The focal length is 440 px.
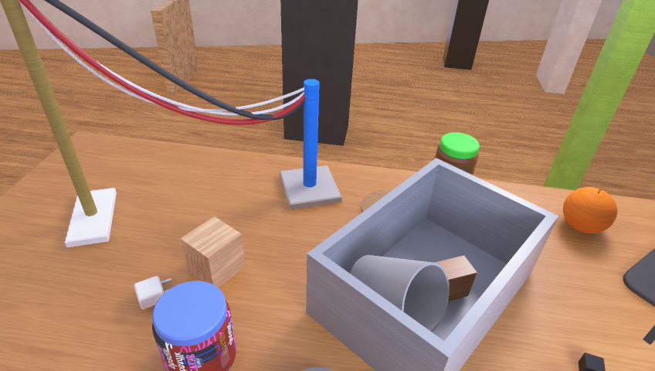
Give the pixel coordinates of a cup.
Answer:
(397, 281)

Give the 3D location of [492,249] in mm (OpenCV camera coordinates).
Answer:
(265, 102, 709)

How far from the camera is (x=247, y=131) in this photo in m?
2.69

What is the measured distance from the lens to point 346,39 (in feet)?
7.29

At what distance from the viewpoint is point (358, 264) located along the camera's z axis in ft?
1.90

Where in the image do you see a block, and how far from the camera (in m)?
(213, 252), 0.609 m

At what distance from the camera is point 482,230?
0.71 meters

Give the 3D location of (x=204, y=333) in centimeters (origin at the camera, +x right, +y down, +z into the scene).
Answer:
(-13.2, 15.9, 47.4)

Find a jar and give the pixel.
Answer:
(194,328)

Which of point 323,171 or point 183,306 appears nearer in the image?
point 183,306

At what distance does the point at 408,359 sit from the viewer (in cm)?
49.1

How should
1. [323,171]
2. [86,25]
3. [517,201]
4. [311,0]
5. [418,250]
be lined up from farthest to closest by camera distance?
[311,0] → [323,171] → [418,250] → [517,201] → [86,25]

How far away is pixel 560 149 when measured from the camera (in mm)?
2024

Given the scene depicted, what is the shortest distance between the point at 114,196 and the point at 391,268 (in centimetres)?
52.9

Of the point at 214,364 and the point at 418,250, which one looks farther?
the point at 418,250

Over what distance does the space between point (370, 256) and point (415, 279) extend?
66 mm

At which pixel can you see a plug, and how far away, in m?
[150,291], 0.606 m

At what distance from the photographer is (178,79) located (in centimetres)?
64.1

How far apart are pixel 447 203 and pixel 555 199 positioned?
26.1 centimetres

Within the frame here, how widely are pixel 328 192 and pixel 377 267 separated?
0.28 meters

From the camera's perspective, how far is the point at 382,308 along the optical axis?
48.4cm
